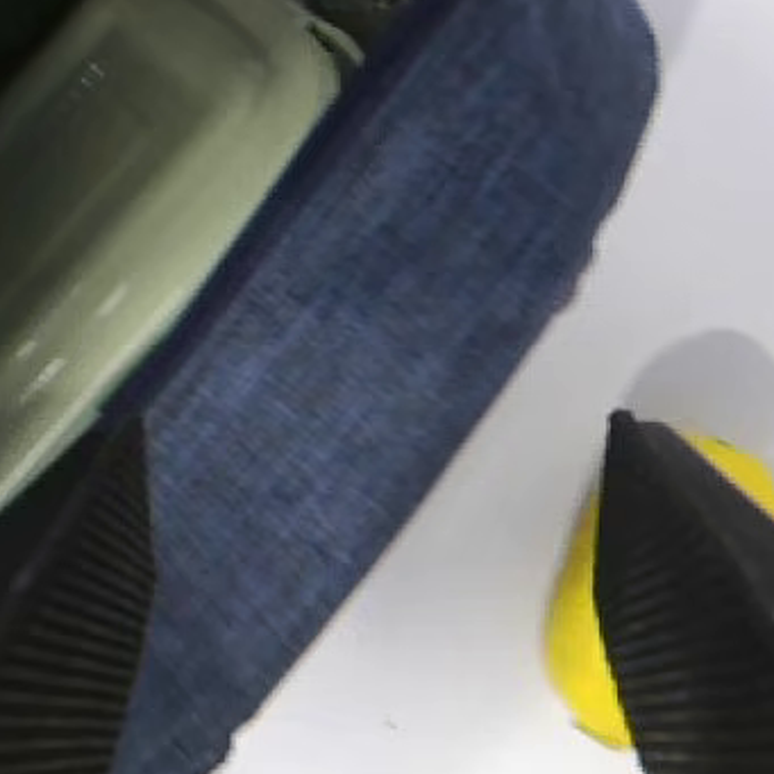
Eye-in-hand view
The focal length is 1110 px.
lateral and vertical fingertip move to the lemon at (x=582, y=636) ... Right: 2.0 inches and down: 4.3 inches.
